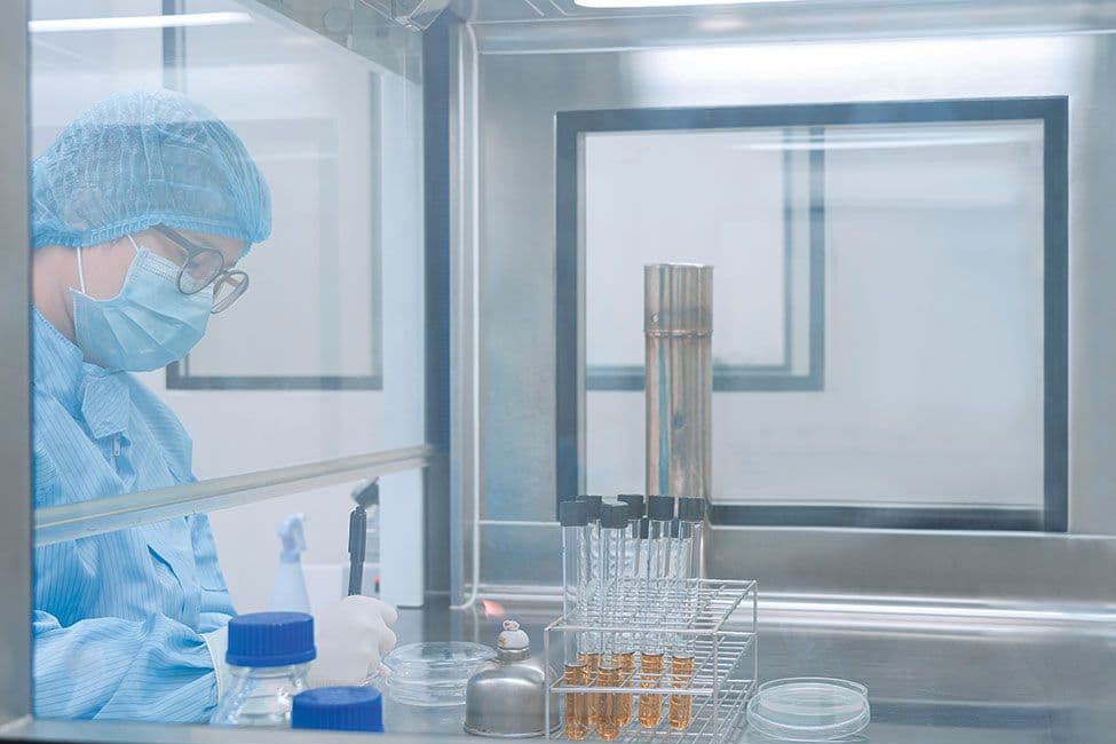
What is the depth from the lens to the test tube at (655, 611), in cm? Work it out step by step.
Opposite edges: (655, 494), (655, 727)
Real size across the line of sight ≈ 23.7 cm
Apparent size = 727 - 494 = 233 px
Focal length ≈ 1300 px
Distance from the camera = focal length * real size / apparent size = 1300 * 23.7 / 233 = 132.2 cm
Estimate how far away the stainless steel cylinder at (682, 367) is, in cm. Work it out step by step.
Opposite edges: (678, 263), (678, 498)
Real size across the line of sight ≈ 29.8 cm
Apparent size = 498 - 263 = 235 px
Distance from the camera = focal length * real size / apparent size = 1300 * 29.8 / 235 = 164.9 cm
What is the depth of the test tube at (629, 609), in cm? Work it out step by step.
Opposite edges: (631, 494), (626, 724)
Real size across the line of sight ≈ 23.5 cm
Apparent size = sqrt((631 - 626)^2 + (724 - 494)^2) = 230 px
Distance from the camera = focal length * real size / apparent size = 1300 * 23.5 / 230 = 132.8 cm
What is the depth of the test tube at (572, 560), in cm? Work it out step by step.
Opposite edges: (574, 499), (578, 621)
Real size across the line of sight ≈ 13.8 cm
Apparent size = sqrt((578 - 574)^2 + (621 - 499)^2) = 122 px
Distance from the camera = focal length * real size / apparent size = 1300 * 13.8 / 122 = 147.0 cm
